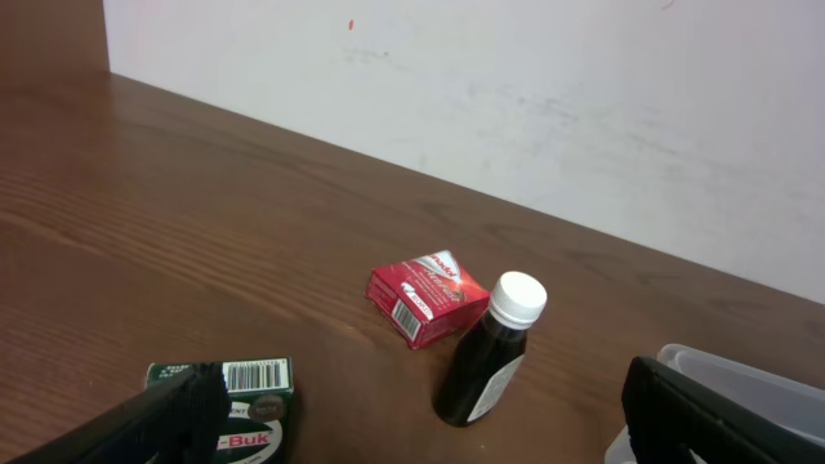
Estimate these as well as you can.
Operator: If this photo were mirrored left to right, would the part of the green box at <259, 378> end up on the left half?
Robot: no
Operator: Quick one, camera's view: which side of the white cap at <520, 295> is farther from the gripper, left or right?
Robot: right
